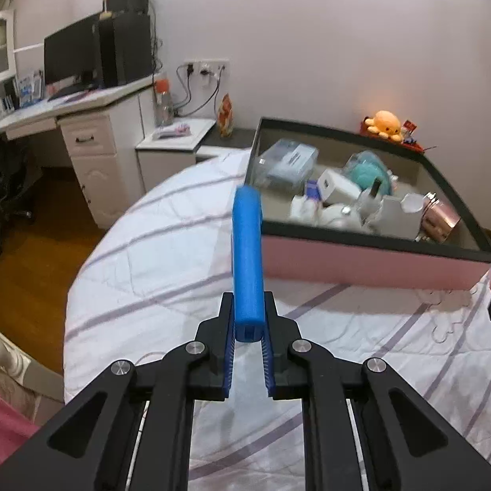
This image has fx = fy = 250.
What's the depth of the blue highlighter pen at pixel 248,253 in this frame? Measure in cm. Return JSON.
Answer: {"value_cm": 11.0}
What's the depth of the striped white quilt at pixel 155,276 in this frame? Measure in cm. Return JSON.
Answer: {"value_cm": 19.3}
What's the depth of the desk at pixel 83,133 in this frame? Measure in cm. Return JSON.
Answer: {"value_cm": 80.6}
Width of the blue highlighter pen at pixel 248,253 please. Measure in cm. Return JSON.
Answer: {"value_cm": 1.3}
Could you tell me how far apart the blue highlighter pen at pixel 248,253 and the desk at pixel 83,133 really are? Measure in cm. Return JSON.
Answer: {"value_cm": 107.0}
